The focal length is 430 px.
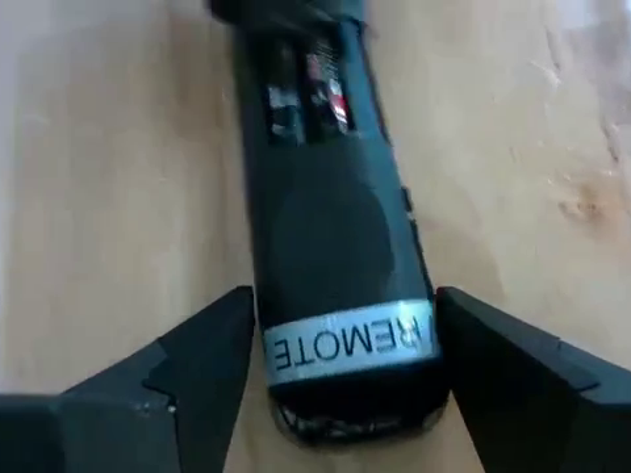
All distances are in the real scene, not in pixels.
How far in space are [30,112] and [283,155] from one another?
10.9 centimetres

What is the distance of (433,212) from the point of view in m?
0.12

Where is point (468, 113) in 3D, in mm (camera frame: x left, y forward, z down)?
(-48, 134, -39)

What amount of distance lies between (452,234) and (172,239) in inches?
3.25

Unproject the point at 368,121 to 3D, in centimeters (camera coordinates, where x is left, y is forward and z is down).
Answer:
(-1.4, 10.8, -2.9)

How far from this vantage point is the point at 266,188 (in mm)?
105

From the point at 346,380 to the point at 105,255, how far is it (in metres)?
0.09

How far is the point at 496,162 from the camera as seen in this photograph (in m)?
0.13

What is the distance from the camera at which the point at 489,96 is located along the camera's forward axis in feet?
0.44

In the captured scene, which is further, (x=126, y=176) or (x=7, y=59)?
(x=7, y=59)

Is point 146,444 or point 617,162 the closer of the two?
point 146,444

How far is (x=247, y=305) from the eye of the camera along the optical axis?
3.74 inches

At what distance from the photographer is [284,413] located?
0.302 ft

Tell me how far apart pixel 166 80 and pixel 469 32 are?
107mm

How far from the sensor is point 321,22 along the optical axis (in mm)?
115

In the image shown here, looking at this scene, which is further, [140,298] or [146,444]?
[140,298]

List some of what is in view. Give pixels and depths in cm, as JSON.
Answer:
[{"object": "silver label reading REMOTE", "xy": [349, 344], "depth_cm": 8.9}]

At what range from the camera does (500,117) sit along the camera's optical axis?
0.13 m
